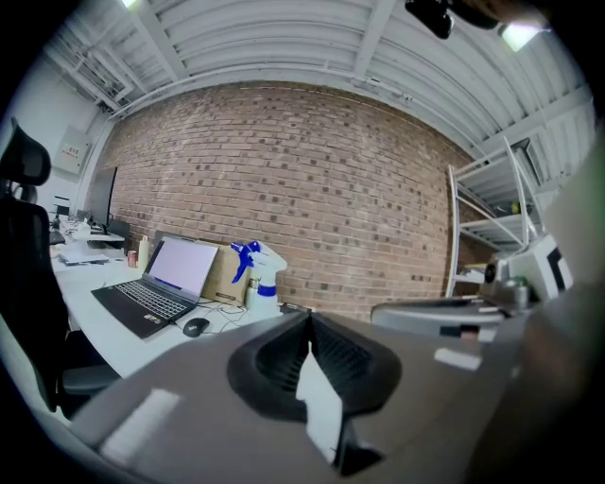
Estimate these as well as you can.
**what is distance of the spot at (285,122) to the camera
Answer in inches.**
32.3 inches

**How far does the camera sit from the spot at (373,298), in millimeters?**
821 millimeters

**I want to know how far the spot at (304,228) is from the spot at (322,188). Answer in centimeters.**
26.9 centimeters

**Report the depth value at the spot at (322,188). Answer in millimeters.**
826 millimeters

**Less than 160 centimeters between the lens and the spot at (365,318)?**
yes

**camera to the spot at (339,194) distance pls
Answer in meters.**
0.832 meters

